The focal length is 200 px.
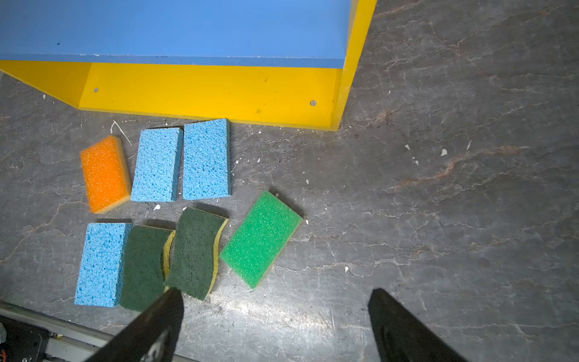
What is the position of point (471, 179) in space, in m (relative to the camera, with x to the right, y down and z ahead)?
(0.264, -0.003, 0.275)

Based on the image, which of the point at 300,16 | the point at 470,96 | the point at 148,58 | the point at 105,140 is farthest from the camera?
the point at 105,140

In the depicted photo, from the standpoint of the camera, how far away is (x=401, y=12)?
13.16 inches

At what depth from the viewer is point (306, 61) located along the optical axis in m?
0.19

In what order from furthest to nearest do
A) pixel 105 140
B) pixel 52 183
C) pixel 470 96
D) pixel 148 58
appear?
pixel 52 183
pixel 105 140
pixel 470 96
pixel 148 58

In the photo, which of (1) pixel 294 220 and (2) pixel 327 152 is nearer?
(1) pixel 294 220

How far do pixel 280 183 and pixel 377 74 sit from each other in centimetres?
22.4

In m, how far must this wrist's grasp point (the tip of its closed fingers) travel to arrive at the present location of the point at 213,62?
0.21

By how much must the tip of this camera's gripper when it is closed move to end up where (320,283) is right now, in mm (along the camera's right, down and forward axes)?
(62, 83, 188)

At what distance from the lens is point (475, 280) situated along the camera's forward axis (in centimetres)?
25.4

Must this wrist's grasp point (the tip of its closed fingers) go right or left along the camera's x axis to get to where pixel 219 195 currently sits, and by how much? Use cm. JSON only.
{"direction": "left", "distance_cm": 8.8}

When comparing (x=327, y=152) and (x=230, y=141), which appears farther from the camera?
(x=230, y=141)

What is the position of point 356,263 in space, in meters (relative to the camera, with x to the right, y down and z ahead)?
(0.110, 0.106, 0.279)

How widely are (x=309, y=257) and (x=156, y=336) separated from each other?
0.24 metres

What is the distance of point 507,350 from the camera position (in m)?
0.24

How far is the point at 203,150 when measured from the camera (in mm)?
332

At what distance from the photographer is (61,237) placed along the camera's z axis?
0.37 metres

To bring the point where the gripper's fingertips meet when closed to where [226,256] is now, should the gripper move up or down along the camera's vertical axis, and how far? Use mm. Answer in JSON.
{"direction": "down", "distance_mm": 51}

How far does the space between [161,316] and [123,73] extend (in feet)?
1.56

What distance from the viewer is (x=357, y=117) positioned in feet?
1.03

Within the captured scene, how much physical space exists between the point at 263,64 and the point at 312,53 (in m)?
0.05

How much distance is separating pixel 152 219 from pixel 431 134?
0.46m

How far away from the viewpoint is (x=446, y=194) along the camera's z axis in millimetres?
276

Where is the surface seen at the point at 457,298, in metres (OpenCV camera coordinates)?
(0.226, 0.137, 0.254)

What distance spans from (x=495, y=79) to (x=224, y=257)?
1.503ft

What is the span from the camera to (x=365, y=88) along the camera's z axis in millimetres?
321

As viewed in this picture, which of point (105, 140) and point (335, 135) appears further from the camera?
point (105, 140)
